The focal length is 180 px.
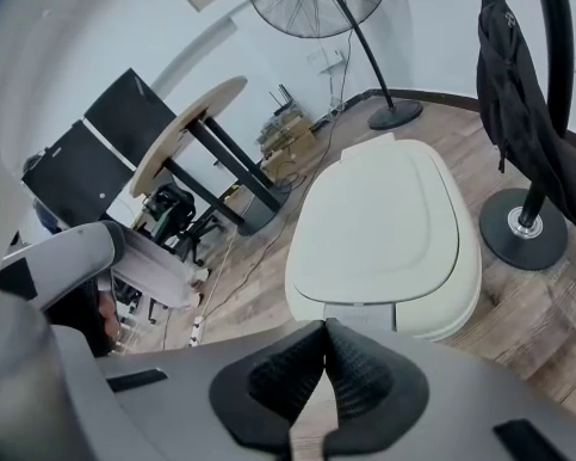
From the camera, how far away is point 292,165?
172.0 cm

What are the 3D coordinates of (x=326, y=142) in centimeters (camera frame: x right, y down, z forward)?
(33.7, -83.3, 159.3)

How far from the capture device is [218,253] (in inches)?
65.12

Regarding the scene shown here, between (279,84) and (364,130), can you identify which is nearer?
(364,130)

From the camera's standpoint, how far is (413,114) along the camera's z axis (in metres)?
0.959

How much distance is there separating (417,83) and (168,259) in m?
2.384

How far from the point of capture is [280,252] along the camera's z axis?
104.1 centimetres

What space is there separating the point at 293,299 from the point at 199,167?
2524 millimetres

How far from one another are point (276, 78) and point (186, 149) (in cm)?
135.1

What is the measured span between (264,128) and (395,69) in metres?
1.388

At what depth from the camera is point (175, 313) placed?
5.249ft

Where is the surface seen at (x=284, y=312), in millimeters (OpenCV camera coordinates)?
(-24, 363, 778)

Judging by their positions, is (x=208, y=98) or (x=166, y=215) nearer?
(x=208, y=98)

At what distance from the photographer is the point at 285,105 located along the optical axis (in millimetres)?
1664

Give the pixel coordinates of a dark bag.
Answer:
[530, 115]

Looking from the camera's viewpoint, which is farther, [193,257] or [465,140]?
[193,257]

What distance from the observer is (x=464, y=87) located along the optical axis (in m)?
0.604

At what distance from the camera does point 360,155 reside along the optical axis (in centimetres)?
27.7
